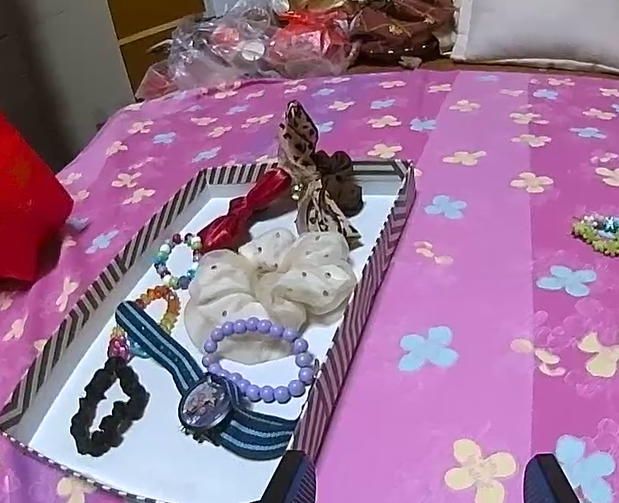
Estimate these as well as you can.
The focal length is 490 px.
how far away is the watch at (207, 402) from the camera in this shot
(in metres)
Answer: approximately 0.275 m
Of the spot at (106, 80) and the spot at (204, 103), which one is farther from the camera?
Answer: the spot at (106, 80)
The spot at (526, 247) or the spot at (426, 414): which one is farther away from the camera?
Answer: the spot at (526, 247)
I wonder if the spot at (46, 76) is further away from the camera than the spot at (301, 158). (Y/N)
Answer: Y
